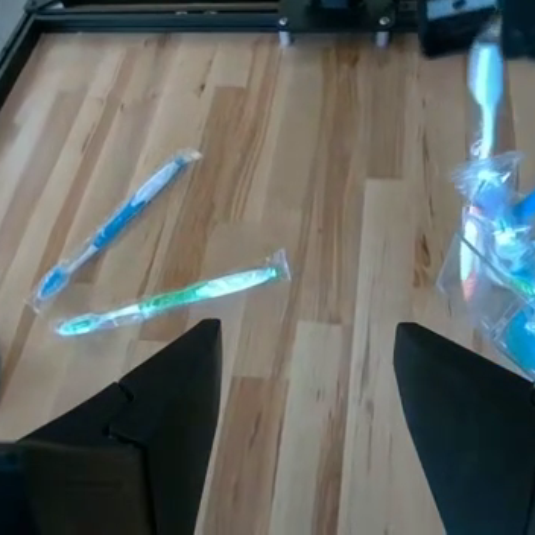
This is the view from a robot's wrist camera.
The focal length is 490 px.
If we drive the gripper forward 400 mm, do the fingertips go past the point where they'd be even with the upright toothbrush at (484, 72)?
yes
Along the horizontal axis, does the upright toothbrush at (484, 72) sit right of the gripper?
yes
